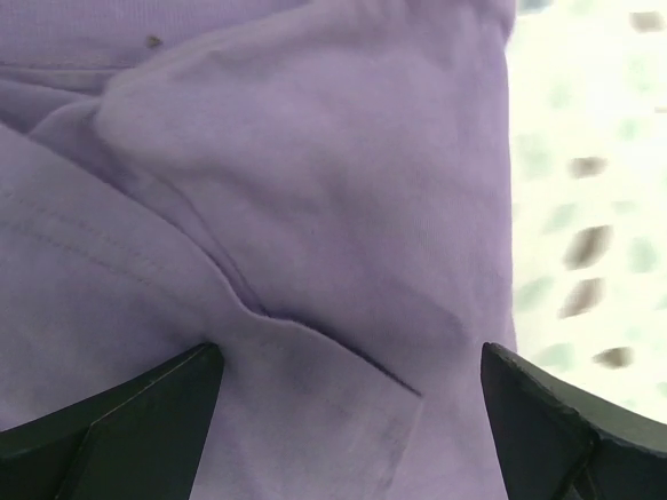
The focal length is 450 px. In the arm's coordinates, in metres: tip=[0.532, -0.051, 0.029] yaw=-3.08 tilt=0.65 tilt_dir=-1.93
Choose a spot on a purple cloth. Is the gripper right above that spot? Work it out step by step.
Purple cloth: pixel (276, 185)
Where the gripper would land: (342, 342)
Error right in the image ≈ -0.020 m
Error up in the image ≈ 0.053 m
Image right, in the arm's axes = (cos(yaw), sin(yaw)) = (cos(-3.08), sin(-3.08)) = (-0.998, -0.062)
Image up, in the arm's axes = (-sin(yaw), cos(yaw)) = (0.062, -0.998)
Move = error right × image right + error up × image up = -0.020 × (-0.998, -0.062) + 0.053 × (0.062, -0.998) = (0.023, -0.052) m
Target = tip + move = (0.532, -0.051) + (0.023, -0.052) = (0.555, -0.103) m
Distance to move = √(0.023² + (-0.052)²) = 0.057 m
Lined up (within 0.02 m)? 0.057 ≥ 0.02, so no
